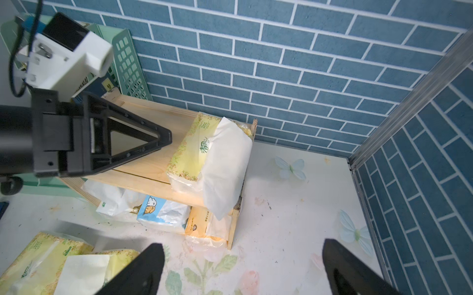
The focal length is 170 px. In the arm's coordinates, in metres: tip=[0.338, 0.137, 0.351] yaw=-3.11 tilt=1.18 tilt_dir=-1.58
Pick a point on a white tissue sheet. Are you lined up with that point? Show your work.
White tissue sheet: at (224, 168)
Where the gripper would land if lowered vertically: (224, 290)
Error right in the image ≈ -0.014 m
Error up in the image ≈ 0.105 m
Image right, in the arm's axes = (cos(yaw), sin(yaw)) = (cos(-3.11), sin(-3.11)) = (-1.000, -0.032)
Image up, in the arm's axes = (-sin(yaw), cos(yaw)) = (0.032, -1.000)
Move = error right · image right + error up · image up = -0.014 · (-1.000, -0.032) + 0.105 · (0.032, -1.000) = (0.017, -0.105) m
New position = tip + move = (0.338, 0.137) + (0.017, -0.105) = (0.355, 0.032) m
Length of the move = √(0.017² + (-0.105)²) = 0.106 m
Lined up (within 0.02 m)? 0.106 ≥ 0.02, so no
